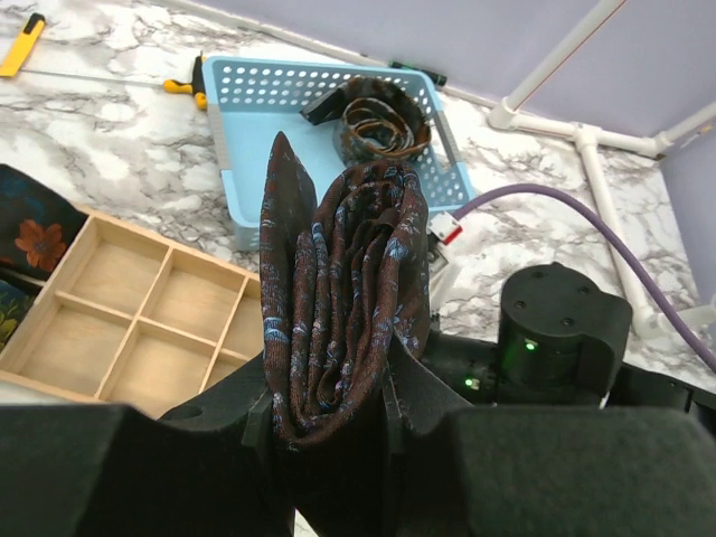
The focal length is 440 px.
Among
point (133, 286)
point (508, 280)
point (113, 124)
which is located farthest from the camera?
point (113, 124)

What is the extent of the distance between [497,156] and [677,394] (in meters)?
0.516

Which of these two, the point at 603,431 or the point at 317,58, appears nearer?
the point at 603,431

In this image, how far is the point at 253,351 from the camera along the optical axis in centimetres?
46.2

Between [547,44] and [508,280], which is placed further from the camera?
[547,44]

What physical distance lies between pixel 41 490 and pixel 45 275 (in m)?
0.417

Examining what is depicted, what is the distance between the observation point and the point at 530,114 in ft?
2.581

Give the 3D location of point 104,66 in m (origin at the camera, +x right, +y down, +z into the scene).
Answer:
(-0.306, -0.247, 0.515)

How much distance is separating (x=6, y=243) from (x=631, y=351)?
0.777 m

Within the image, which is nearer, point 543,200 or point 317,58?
point 317,58

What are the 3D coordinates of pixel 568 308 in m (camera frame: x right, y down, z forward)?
(0.118, 0.019, 0.248)

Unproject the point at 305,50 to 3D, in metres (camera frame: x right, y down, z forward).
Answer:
(-0.083, -0.331, 0.646)

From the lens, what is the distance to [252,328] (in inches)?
18.49

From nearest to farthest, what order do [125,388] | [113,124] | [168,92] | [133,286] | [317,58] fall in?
[125,388] → [133,286] → [113,124] → [168,92] → [317,58]

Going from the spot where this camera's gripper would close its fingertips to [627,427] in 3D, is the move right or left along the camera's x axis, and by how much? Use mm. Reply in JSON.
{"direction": "right", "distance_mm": 26}

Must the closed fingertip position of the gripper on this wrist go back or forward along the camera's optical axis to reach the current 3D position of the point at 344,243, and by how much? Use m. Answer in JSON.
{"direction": "back", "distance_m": 0.028}

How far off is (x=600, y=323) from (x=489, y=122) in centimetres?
57.5

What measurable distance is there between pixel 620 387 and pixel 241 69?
0.484 metres

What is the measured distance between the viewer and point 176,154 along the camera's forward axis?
0.509 metres

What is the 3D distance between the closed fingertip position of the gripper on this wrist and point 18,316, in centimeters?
32.7

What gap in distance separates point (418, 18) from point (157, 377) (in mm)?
580

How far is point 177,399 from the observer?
41.9 centimetres

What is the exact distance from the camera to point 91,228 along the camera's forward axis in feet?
1.317

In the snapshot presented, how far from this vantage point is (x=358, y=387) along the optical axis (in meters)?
0.090

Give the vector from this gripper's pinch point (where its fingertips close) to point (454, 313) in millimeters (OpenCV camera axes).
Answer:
(128, 33, 424)

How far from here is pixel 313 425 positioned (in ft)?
0.293

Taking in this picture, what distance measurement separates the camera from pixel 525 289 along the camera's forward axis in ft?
0.864
